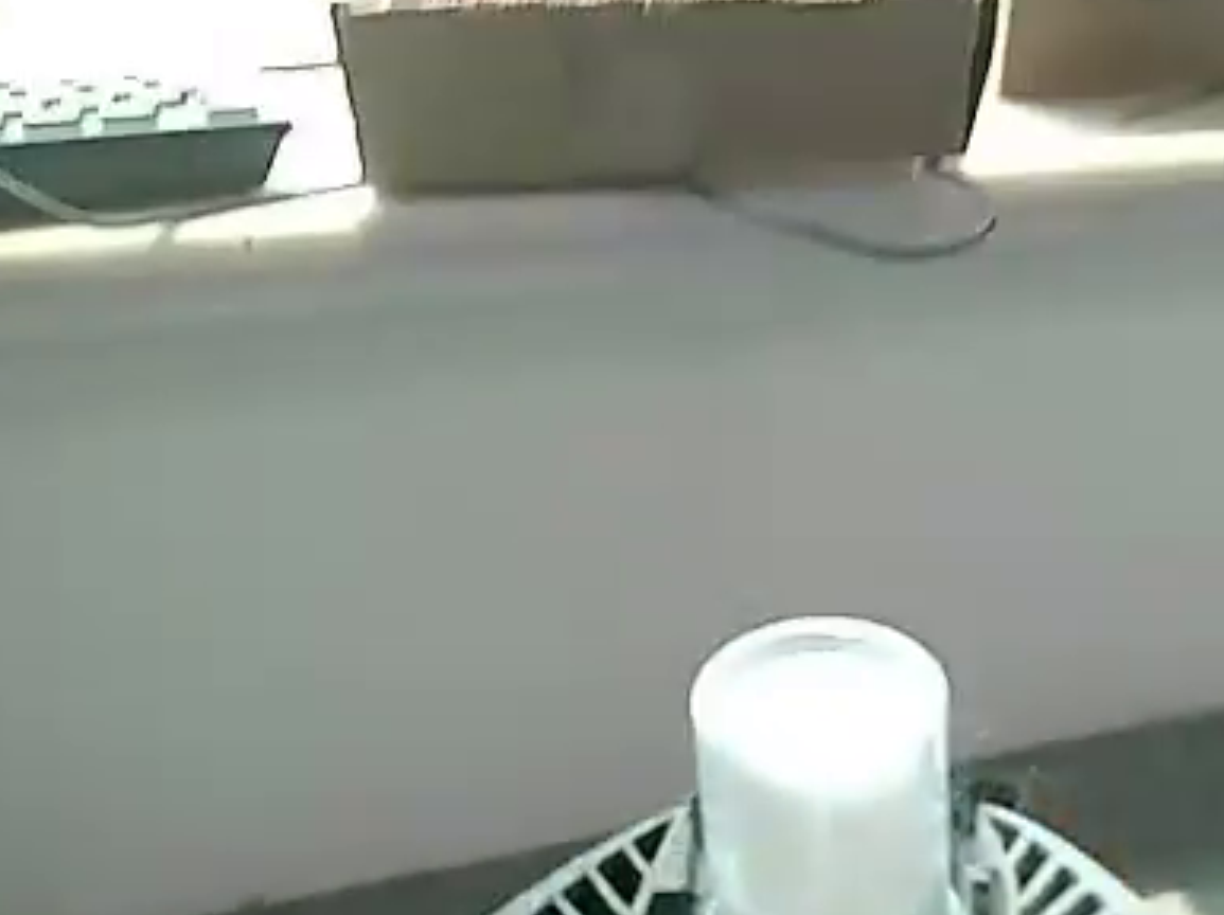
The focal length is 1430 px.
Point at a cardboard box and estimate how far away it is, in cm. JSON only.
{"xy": [726, 49], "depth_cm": 39.8}
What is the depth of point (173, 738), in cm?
51.8
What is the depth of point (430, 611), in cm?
52.4
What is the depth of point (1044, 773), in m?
0.64
